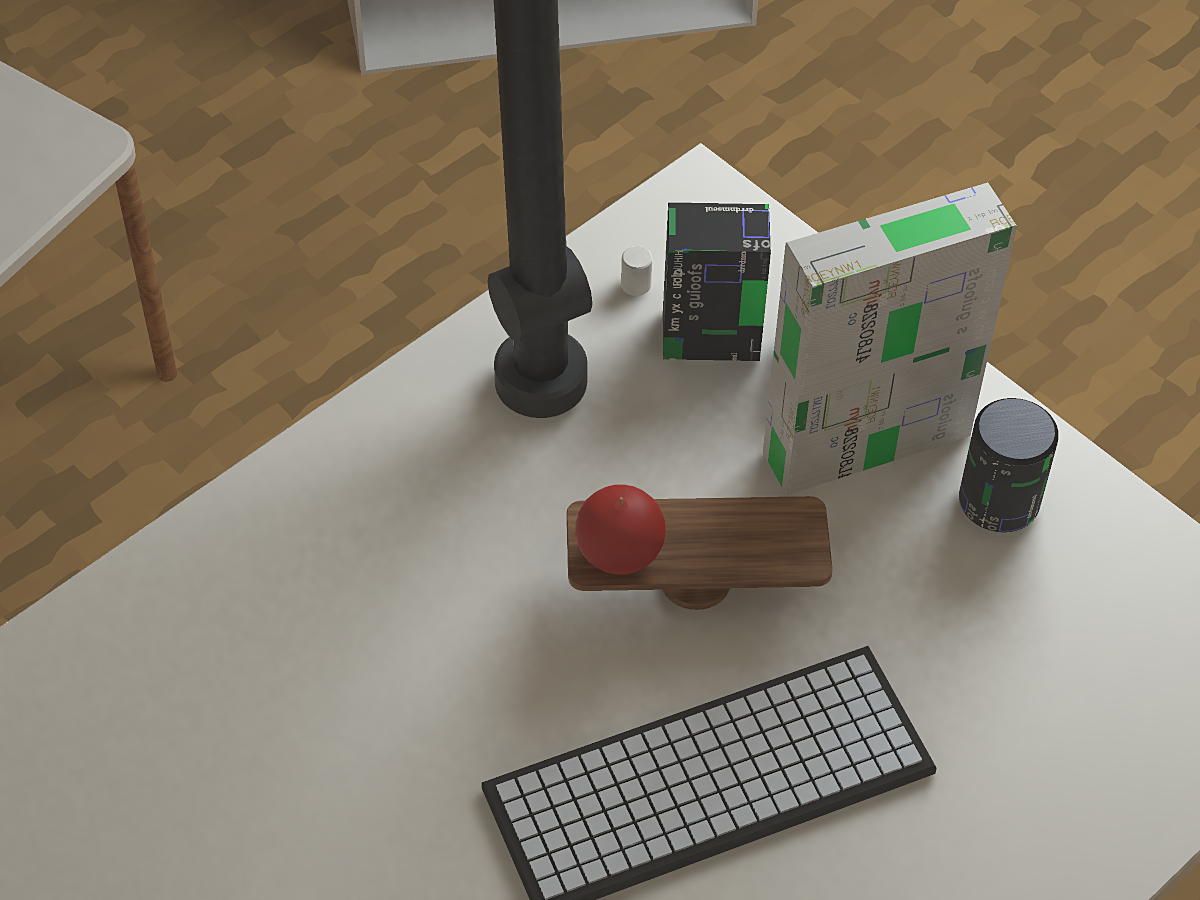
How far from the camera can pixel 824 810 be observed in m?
2.013

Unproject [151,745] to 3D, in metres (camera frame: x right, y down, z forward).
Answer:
(-0.379, 0.249, 2.054)

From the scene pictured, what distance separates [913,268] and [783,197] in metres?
1.623

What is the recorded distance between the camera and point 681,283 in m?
2.219

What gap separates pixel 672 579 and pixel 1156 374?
5.060 ft

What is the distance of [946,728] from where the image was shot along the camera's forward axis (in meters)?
2.072

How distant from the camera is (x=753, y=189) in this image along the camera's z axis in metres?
2.441

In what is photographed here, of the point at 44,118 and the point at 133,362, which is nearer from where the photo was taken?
the point at 44,118

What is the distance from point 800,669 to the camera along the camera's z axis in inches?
82.35

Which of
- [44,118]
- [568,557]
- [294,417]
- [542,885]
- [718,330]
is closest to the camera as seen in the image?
[542,885]

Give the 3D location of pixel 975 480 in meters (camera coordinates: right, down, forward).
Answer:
(0.333, 0.027, 2.155)

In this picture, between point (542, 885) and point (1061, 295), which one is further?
point (1061, 295)

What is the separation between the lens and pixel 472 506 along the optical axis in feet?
7.233

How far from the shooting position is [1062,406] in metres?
3.393

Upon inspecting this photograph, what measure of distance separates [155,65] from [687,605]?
6.397ft

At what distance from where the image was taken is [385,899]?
197.1 cm

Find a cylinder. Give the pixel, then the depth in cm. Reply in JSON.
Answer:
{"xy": [636, 271], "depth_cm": 232.5}

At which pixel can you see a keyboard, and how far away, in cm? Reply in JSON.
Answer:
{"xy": [706, 779], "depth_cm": 202.1}

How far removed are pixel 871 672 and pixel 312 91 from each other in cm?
193.5
